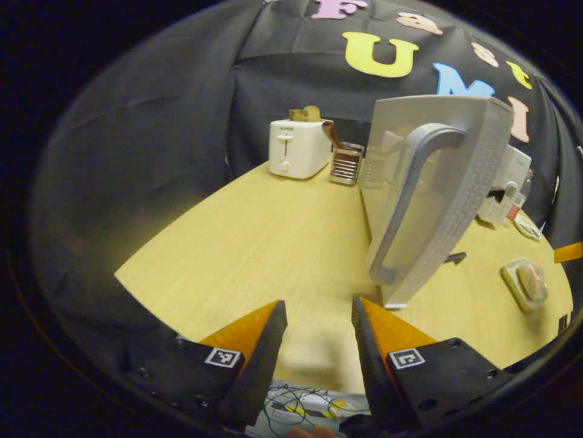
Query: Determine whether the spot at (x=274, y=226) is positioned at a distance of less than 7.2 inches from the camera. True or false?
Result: false
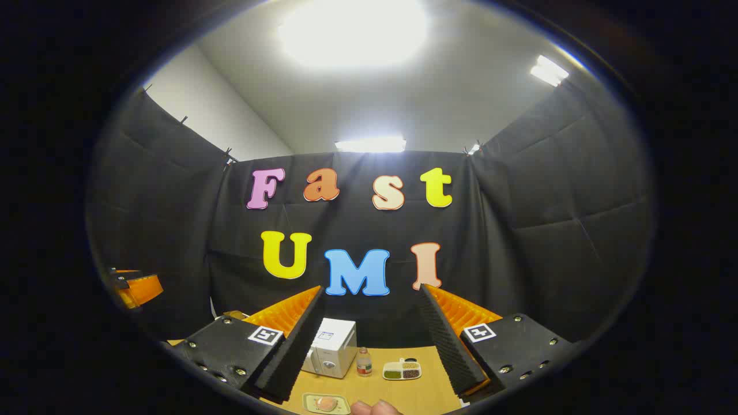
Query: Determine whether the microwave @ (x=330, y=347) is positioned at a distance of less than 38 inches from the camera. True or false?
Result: true
